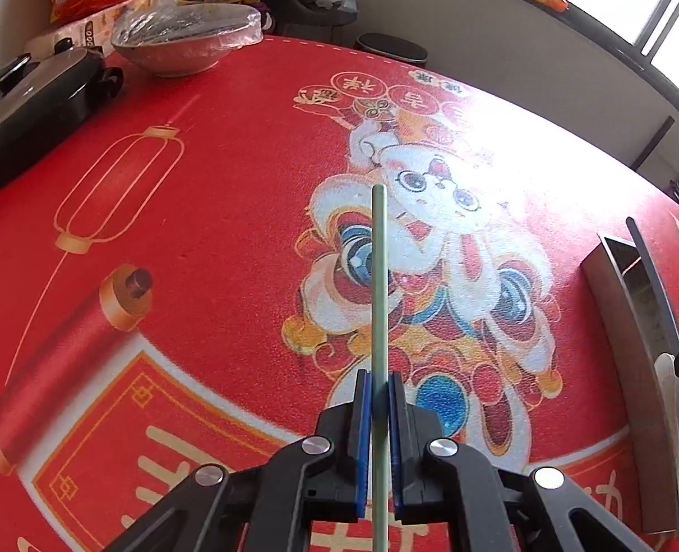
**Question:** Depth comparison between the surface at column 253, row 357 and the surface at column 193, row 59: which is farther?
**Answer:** The surface at column 193, row 59.

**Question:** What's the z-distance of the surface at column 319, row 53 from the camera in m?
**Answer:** Roughly 0.442 m.

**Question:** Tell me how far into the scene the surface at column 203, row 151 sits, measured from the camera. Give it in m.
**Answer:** Roughly 0.274 m.

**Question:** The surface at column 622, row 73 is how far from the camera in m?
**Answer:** Roughly 0.799 m.

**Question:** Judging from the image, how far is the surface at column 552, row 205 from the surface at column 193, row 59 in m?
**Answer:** Roughly 0.444 m.

